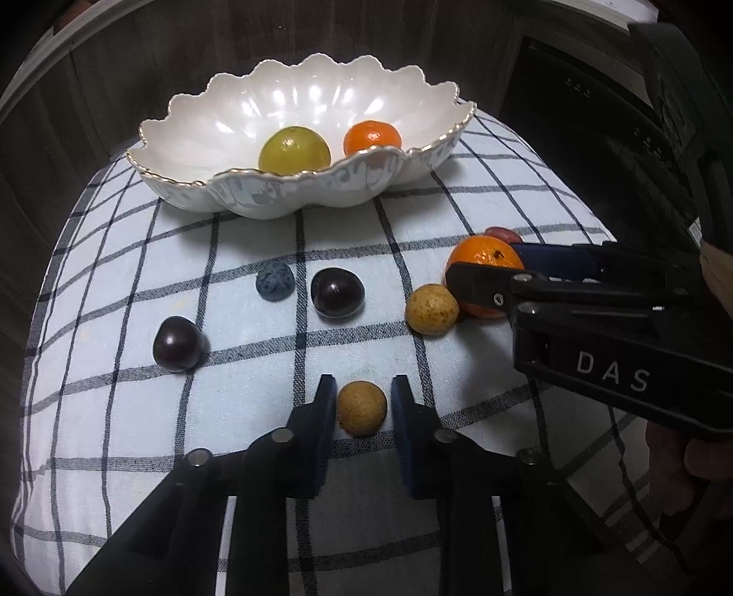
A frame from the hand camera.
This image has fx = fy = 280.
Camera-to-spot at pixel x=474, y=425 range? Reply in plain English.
The spot at pixel x=474, y=425 sits about 121mm away.
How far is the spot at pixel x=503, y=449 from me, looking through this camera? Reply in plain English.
Maybe 115mm.
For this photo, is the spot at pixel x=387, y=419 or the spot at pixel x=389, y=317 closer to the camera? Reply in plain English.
It looks like the spot at pixel x=387, y=419 is nearer.
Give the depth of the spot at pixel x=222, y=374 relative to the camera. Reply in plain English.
Roughly 128mm.
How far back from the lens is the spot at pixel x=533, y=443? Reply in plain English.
It's roughly 115mm from the lens.
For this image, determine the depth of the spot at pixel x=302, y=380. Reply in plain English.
That's 129mm.
